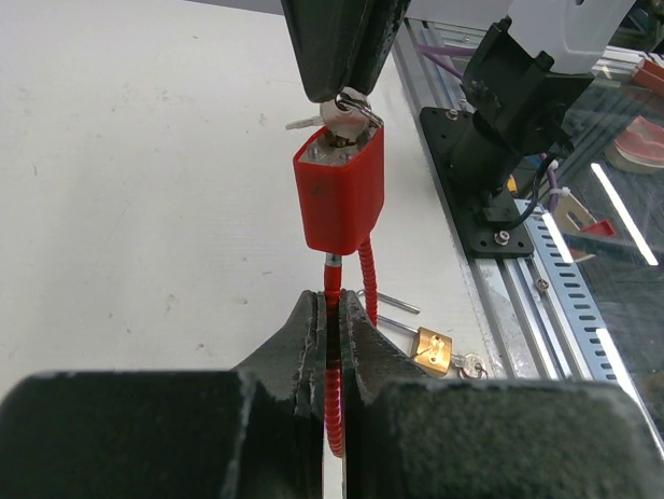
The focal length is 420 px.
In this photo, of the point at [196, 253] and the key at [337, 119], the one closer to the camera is the key at [337, 119].
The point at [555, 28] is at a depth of 287mm.
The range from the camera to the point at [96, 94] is 386mm.
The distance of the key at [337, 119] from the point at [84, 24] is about 462mm.
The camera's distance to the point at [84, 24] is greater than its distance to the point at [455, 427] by 401mm.
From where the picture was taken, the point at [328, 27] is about 99mm away.
